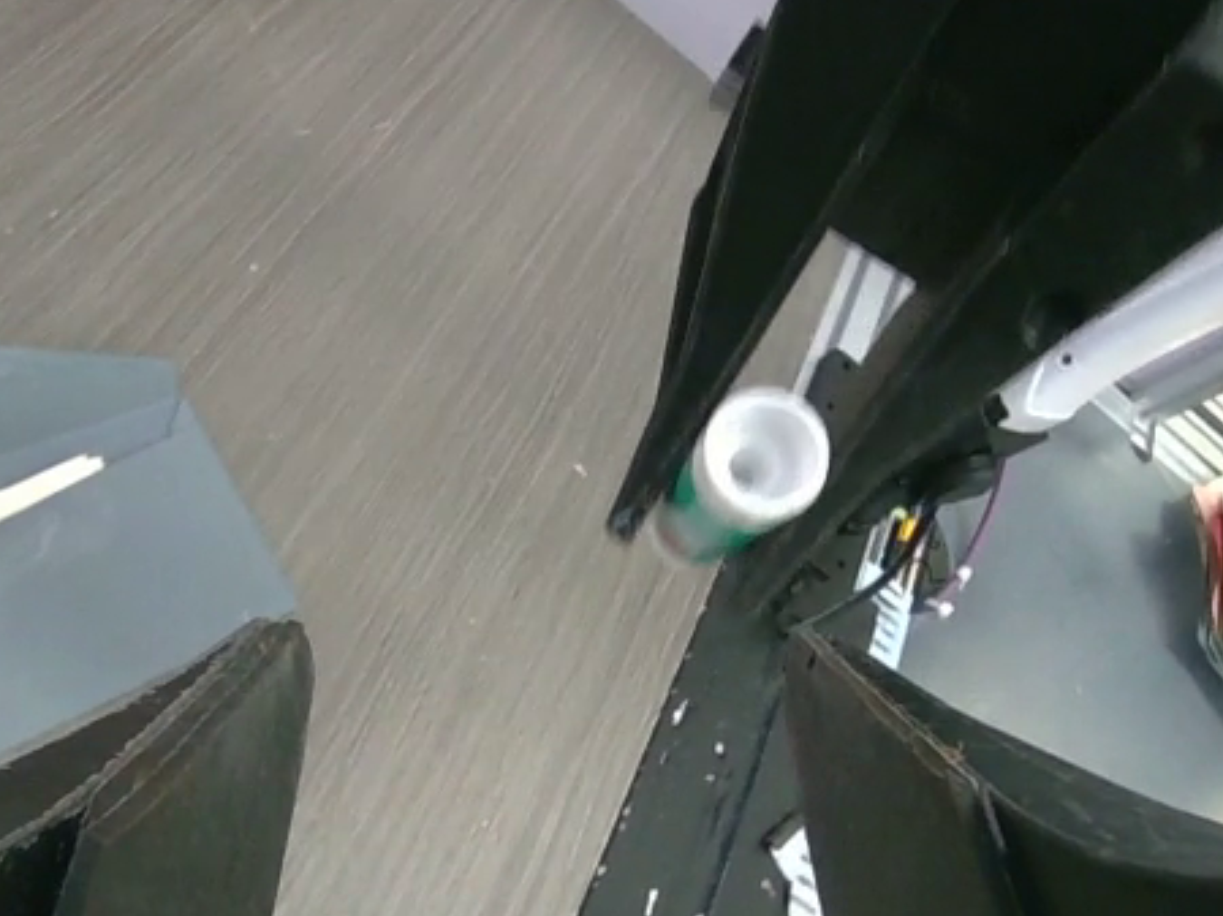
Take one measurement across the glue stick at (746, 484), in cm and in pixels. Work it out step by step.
Real size ≈ 1.9 cm
Edge pixels: (693, 453), (798, 515)
Size in the image = sqrt((798 - 693)^2 + (515 - 453)^2) = 122 px
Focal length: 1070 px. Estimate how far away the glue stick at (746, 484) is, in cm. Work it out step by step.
Depth = focal length * real size / size in the image = 1070 * 1.9 / 122 = 16.7 cm
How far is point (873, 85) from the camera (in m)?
0.144
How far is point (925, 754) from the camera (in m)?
0.093
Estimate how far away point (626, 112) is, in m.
0.703
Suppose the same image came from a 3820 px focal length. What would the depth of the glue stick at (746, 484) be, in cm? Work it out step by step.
Depth = focal length * real size / size in the image = 3820 * 1.9 / 122 = 59.5 cm
